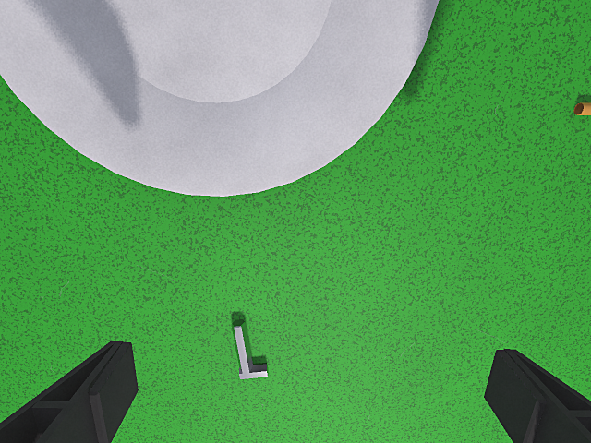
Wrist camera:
Could you check which is nearer to the camera, the hex key at pixel x=246, y=353 or the point at x=91, y=173?
The point at x=91, y=173

Compare the depth of the point at x=413, y=160 and the point at x=198, y=13; which is closer to the camera?
The point at x=198, y=13

Depth of the point at x=136, y=293 from the viewer? No need to be exact. Write numbers in words.
Seven inches

